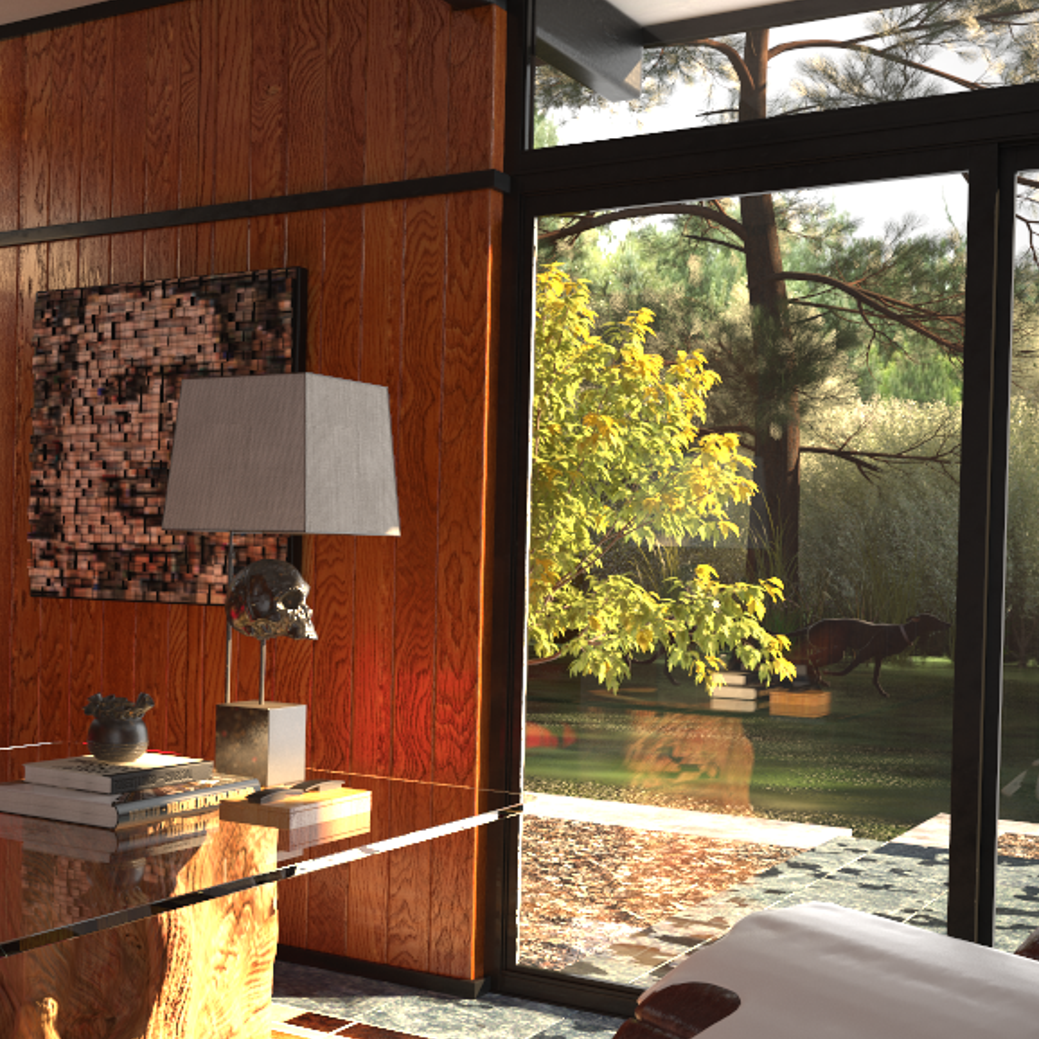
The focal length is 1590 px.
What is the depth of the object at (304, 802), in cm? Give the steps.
Edges: (222, 819), (369, 790)
True size ≈ 24.0 cm
Apparent size = √((369 − 222)² + (819 − 790)²) = 150 px
Distance from the camera = focal length × true size / apparent size = 1590 × 24.0 / 150 = 254.4 cm
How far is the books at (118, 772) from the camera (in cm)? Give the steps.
Edges: (23, 777), (213, 769)
True size ≈ 31.4 cm
Apparent size = √((213 − 23)² + (777 − 769)²) = 190 px
Distance from the camera = focal length × true size / apparent size = 1590 × 31.4 / 190 = 262.8 cm
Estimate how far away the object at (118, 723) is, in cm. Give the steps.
Edges: (117, 696), (117, 763)
True size ≈ 11.1 cm
Apparent size = 763 − 696 = 67 px
Distance from the camera = focal length × true size / apparent size = 1590 × 11.1 / 67 = 263.4 cm
